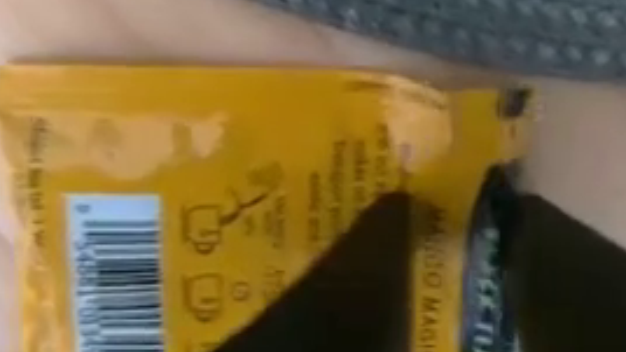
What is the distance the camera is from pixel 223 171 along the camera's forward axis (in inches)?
3.99

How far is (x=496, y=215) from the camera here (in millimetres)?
99

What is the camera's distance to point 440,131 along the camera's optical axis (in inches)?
3.79

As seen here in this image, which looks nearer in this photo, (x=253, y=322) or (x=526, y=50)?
(x=253, y=322)

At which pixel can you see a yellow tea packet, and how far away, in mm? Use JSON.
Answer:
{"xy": [225, 234], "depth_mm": 104}

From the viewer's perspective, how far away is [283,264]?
105mm

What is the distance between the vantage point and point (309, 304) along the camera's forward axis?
73mm

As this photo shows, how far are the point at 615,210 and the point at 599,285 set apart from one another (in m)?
0.032

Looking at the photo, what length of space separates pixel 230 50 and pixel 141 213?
0.025 metres

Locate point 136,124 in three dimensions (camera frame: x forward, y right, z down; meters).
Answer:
(0.100, -0.022, -0.007)

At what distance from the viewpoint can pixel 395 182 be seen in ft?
0.326

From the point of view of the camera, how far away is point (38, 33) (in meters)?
0.102

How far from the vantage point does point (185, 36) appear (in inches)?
3.92

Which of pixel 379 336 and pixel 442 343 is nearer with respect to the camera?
pixel 379 336

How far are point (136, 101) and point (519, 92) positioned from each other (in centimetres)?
4.9

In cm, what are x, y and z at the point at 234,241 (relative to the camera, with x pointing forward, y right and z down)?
(10.4, -1.0, 0.9)

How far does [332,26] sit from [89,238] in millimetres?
43
